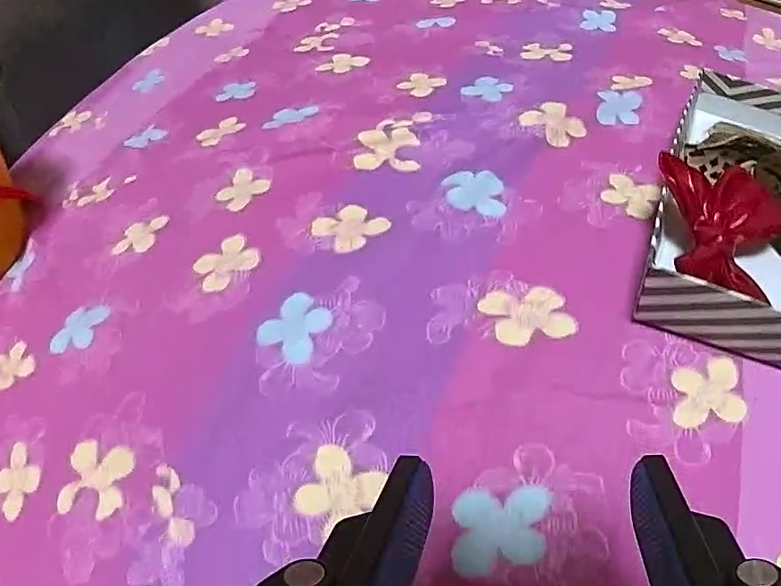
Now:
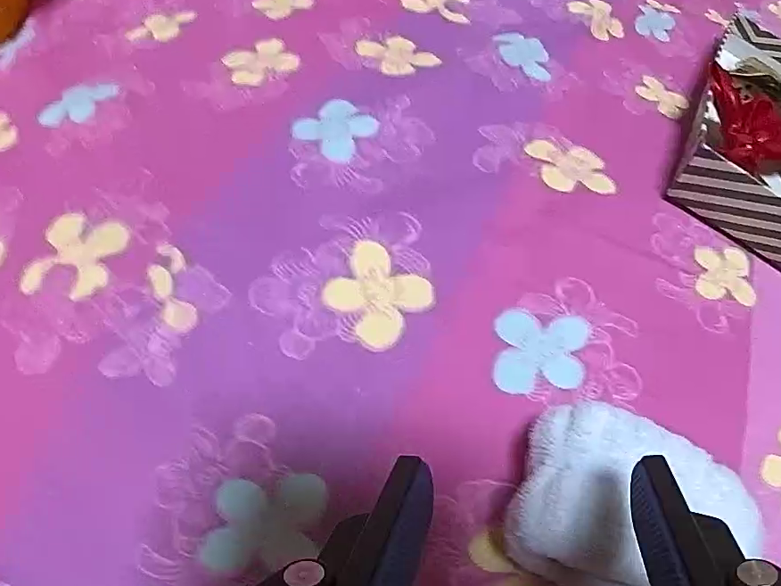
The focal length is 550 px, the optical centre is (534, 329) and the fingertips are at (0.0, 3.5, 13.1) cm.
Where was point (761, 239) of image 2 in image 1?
[746, 342]
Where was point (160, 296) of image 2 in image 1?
[164, 514]
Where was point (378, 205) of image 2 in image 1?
[336, 403]
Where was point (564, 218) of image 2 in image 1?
[521, 377]
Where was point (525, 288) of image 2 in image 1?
[482, 466]
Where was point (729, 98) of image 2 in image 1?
[688, 188]
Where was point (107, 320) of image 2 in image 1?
[126, 537]
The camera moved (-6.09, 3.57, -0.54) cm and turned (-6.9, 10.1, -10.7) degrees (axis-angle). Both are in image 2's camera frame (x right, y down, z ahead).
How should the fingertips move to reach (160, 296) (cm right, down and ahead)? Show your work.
Match in image 1: (164, 514)
Lens distortion: too large to triangulate
Depth by eye: about 16.2 cm
Right of the camera: about -13.2 cm
Down from the camera: about -1.2 cm
From the fingertips = (right, down, depth) - fingertips = (-13.2, -1.2, 16.2) - (0.0, 3.5, 13.1) = (-13.2, -4.7, 3.1) cm
If I closed now, would that point be between the fingertips? no
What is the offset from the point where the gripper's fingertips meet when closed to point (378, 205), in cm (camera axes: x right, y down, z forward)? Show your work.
Match in image 1: (336, 403)
Lens distortion: small
Without the rotation = (336, 403) rotated by (6.9, -10.1, 10.7) degrees = (214, 289)
Parallax in x = 214 - 378 = -164 px
Pixels from centre = 214 - 534 = -320 px
Depth = (focal length * move right - pixels from centre * move ahead) / parallax = (550 * (-6.09) - (-320) * (-0.54)) / (-164) = (-3349.5 - 172.8) / (-164) = -3522.3 / (-164) = 21.5 cm
Right of the camera: about -6.4 cm
Down from the camera: about -5.1 cm
From the fingertips = (right, down, depth) - fingertips = (-6.4, -5.1, 21.5) - (0.0, 3.5, 13.1) = (-6.4, -8.6, 8.4) cm
If I closed now, would that point be between the fingertips? no
